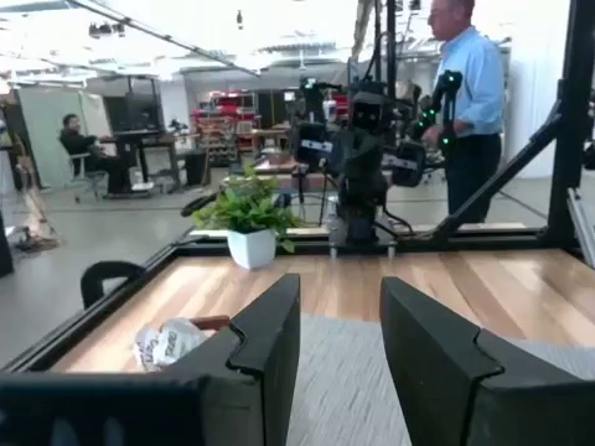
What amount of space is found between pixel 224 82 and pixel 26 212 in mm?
2915

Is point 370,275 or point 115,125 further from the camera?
point 115,125

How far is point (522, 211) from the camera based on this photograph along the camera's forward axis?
344.8 cm

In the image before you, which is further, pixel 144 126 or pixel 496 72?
pixel 144 126

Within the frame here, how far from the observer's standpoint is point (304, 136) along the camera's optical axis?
60.1 centimetres

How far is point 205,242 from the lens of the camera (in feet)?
3.002

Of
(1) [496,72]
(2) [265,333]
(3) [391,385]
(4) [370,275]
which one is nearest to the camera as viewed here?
(2) [265,333]

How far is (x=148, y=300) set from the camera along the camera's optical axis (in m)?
0.669

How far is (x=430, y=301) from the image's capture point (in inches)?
3.44

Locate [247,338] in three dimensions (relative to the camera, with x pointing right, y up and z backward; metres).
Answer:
(-0.009, -0.020, -0.069)

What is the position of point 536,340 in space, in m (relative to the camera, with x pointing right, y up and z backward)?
(0.278, -0.137, -0.454)

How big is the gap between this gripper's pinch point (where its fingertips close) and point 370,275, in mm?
595

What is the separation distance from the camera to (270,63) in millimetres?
5329

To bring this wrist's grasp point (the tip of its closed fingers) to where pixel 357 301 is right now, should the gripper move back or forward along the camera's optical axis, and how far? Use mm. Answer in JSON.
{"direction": "forward", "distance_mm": 487}

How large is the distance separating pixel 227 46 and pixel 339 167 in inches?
211.43

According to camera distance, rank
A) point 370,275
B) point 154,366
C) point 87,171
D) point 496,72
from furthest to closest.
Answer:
point 87,171
point 496,72
point 370,275
point 154,366

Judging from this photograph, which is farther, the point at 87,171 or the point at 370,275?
the point at 87,171

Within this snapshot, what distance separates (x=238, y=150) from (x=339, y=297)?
4.905 m

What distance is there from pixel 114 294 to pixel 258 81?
5240 millimetres

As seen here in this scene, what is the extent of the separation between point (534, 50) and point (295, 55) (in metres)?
2.778

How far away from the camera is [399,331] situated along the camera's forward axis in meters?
0.089

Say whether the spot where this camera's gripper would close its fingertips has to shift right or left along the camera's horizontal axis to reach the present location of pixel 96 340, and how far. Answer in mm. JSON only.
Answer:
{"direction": "left", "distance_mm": 288}

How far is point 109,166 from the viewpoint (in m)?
5.280

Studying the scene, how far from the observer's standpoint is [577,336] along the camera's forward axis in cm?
45.8

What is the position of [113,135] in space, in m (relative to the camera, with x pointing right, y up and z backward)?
(-2.347, 1.115, -5.199)

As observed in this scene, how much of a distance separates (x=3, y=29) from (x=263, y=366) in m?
6.986

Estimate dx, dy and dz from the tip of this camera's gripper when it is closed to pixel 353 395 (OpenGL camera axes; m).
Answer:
(0.041, -0.147, -0.275)
